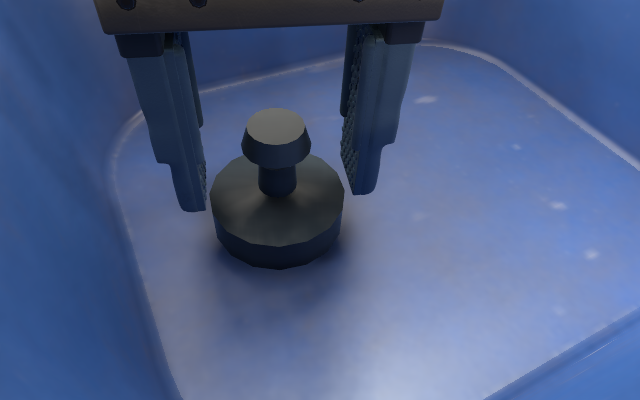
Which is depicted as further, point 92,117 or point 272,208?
point 92,117

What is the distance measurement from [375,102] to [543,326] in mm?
121

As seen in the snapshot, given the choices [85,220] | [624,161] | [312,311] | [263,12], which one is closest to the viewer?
[263,12]

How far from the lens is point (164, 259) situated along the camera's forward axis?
21.2cm

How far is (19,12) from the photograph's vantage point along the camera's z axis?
0.197 metres

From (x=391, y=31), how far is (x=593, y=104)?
204mm

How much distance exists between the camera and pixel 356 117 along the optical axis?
174 mm

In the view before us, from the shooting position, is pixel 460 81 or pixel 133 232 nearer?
pixel 133 232

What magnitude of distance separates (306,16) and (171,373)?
138 millimetres

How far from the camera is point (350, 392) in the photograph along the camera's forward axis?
0.176 m

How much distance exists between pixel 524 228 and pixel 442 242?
0.148 feet

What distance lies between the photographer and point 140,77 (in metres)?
0.143

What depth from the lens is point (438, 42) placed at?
0.352m

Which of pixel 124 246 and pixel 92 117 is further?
pixel 92 117

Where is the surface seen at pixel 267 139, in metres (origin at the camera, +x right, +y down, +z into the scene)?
(-0.021, -0.024, 0.183)

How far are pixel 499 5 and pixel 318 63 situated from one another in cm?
13.3

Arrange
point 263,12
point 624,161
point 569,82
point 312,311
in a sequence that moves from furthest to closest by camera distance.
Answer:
point 569,82
point 624,161
point 312,311
point 263,12

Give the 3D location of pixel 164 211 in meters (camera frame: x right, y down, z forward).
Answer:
(-0.078, 0.006, 0.231)

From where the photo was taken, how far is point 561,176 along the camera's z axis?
0.858 ft

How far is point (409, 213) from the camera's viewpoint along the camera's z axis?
237 mm

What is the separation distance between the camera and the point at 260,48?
0.304 metres

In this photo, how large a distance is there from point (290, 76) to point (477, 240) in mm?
168

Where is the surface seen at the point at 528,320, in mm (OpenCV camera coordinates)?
(90, 52, 200)
